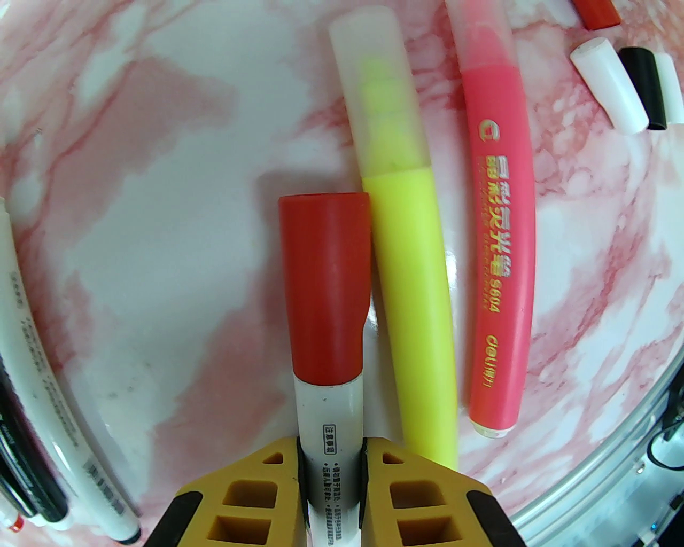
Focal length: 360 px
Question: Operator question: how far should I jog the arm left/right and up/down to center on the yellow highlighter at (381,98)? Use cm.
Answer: right 1.5, up 8.4

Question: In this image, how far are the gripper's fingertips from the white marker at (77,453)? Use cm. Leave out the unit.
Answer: 7.3

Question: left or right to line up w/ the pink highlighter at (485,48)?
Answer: right

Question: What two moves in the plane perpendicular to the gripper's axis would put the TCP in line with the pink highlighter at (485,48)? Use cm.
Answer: right 4.2, up 10.0

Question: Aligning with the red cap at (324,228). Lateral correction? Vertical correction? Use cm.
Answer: right 0.4, up 6.1

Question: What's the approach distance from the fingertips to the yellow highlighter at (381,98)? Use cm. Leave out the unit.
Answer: 1.1

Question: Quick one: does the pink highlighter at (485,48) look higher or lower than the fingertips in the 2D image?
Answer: higher

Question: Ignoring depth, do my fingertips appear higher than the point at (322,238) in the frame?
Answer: no

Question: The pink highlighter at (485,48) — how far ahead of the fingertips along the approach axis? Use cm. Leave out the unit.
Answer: 1.9

